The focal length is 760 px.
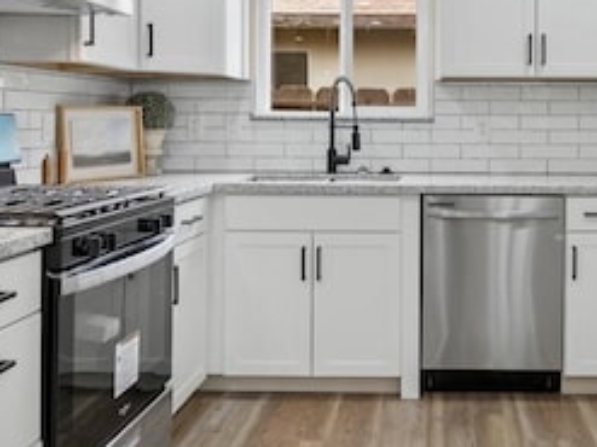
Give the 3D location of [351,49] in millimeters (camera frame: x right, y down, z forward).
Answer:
(297, -954, 4079)

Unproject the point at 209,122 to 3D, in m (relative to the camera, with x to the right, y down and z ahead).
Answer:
(-0.46, -0.56, 4.19)

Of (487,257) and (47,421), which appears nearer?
(47,421)

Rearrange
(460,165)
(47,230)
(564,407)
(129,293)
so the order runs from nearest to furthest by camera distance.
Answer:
(47,230), (129,293), (564,407), (460,165)

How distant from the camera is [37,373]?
84.3 inches

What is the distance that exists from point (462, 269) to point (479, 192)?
0.36 meters

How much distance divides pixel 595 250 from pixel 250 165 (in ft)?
6.18

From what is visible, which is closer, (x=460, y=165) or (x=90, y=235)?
(x=90, y=235)

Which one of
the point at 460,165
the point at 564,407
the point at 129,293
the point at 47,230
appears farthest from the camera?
the point at 460,165

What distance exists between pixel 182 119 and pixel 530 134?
1873mm

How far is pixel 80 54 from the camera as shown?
121 inches

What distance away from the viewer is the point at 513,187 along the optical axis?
328 cm

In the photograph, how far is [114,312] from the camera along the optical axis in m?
2.47

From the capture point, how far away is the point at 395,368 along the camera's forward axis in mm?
3471

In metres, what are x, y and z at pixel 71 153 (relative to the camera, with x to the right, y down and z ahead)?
(-0.96, -0.32, 3.51)

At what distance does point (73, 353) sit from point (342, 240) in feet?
4.81

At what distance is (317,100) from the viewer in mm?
4133

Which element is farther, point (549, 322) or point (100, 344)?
point (549, 322)

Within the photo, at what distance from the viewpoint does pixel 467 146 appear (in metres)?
3.97

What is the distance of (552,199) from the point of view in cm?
326

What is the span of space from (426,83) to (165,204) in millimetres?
1746

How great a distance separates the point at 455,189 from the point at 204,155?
1514 millimetres

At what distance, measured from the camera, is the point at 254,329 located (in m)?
3.56
